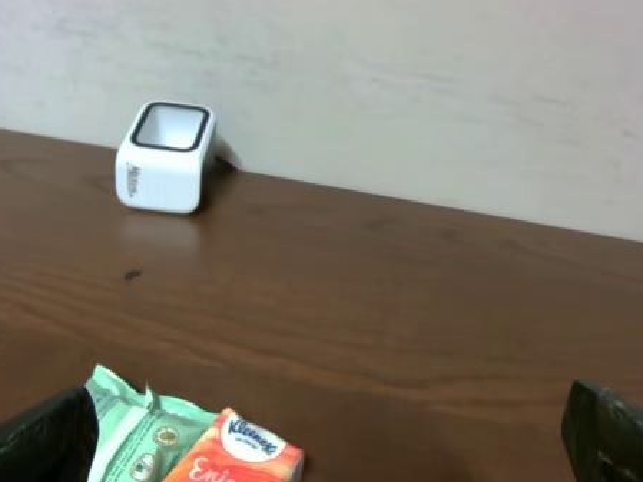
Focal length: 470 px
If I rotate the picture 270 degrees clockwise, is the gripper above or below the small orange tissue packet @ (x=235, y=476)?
above
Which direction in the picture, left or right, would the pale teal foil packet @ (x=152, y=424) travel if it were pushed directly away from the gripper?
left
